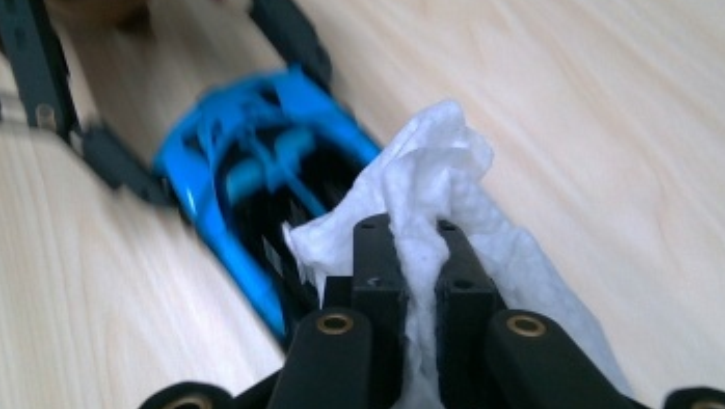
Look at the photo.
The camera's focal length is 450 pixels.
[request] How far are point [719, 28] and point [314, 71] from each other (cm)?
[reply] approx. 16 centimetres
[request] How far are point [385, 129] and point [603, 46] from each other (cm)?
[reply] approx. 10 centimetres
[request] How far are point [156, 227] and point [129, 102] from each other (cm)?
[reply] approx. 7 centimetres
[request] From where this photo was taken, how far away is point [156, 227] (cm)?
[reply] approx. 17 centimetres
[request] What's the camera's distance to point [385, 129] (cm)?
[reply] approx. 18 centimetres
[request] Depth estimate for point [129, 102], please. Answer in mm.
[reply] approx. 198 millimetres
